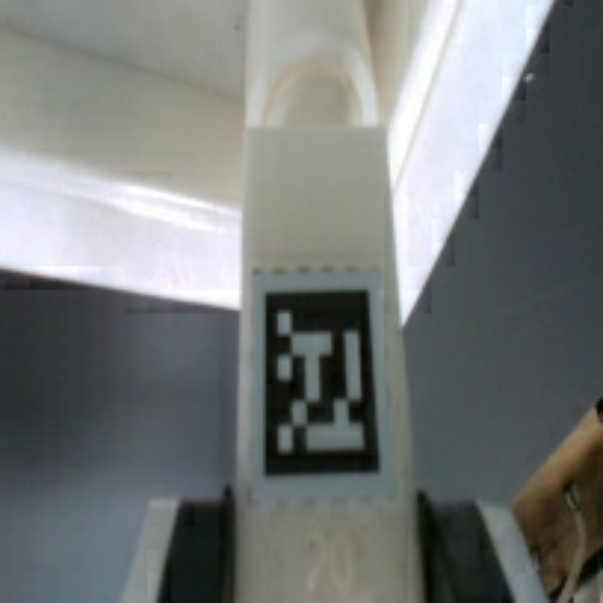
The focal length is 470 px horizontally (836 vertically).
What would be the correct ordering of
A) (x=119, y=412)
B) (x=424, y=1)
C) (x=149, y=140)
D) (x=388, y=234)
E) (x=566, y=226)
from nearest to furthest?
(x=388, y=234) → (x=424, y=1) → (x=149, y=140) → (x=566, y=226) → (x=119, y=412)

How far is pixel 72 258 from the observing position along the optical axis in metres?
0.13

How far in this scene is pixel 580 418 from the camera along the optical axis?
10.38 inches

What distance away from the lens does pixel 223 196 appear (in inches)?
5.05

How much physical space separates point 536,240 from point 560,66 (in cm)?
5.0

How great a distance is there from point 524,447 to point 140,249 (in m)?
0.23

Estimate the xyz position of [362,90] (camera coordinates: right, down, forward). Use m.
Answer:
(0.012, -0.024, 0.094)

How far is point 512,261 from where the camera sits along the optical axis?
0.640 ft

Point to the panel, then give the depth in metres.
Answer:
[78, 211], 0.124 metres

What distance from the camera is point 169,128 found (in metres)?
0.13

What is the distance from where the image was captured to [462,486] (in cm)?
29.4

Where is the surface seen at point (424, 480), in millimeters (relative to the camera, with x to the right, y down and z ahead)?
(74, 61, 287)

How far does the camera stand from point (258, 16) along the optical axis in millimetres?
118

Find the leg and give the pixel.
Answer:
[323, 285]

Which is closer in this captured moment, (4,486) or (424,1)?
(424,1)

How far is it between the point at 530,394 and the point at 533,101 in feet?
0.39

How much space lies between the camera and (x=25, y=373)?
20.4 cm

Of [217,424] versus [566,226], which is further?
[217,424]
